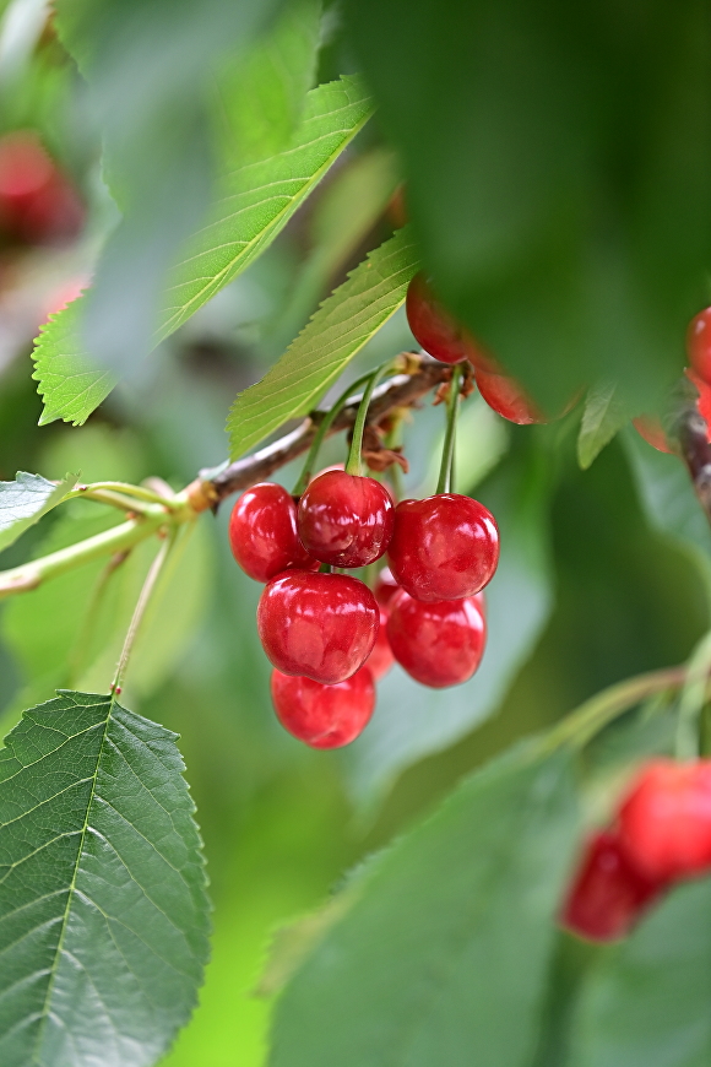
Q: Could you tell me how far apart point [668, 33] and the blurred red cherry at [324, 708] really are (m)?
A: 0.154 metres.
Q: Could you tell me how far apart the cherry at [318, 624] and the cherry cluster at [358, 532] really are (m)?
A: 0.019 metres.
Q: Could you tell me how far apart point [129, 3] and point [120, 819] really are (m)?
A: 0.167 metres.
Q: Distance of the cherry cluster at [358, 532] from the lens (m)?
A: 0.275 metres.
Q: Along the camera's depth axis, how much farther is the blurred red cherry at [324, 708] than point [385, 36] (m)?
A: 0.108 metres.
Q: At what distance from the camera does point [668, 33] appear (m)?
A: 0.198 metres.
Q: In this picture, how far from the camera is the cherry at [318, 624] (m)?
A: 0.278 metres.
